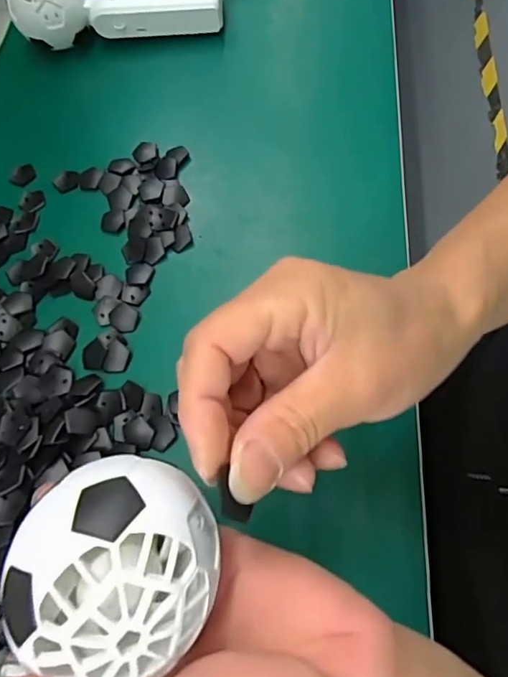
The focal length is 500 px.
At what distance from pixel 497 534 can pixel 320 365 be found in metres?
0.24

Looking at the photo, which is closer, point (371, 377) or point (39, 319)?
point (371, 377)

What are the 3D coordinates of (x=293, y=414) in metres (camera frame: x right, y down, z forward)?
(0.013, 0.024, 0.174)

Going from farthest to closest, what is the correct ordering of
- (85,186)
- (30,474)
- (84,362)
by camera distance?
(85,186), (84,362), (30,474)

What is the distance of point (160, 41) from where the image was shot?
0.40m

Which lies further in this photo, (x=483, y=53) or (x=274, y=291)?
(x=483, y=53)

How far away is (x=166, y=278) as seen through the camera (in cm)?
33.8

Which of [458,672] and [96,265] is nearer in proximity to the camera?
[458,672]

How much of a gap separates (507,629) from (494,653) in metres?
0.02

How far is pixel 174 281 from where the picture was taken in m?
0.34

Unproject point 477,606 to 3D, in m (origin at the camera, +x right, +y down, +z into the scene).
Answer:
(0.134, 0.156, 0.327)

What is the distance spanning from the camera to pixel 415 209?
231.1 cm

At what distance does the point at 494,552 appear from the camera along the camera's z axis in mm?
341

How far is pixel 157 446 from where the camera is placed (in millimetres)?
306

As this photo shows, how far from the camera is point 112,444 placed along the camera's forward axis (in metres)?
0.31

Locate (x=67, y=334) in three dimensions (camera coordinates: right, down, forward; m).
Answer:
(-0.117, -0.005, 0.330)

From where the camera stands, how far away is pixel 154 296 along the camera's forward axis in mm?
335

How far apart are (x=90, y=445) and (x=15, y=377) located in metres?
0.07

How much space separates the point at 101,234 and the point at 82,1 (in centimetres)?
21.0

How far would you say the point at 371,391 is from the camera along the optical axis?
17.4 centimetres

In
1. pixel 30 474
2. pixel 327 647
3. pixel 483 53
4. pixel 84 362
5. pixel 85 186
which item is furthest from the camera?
pixel 483 53

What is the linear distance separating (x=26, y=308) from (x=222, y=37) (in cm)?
26.9

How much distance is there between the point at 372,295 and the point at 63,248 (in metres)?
0.25
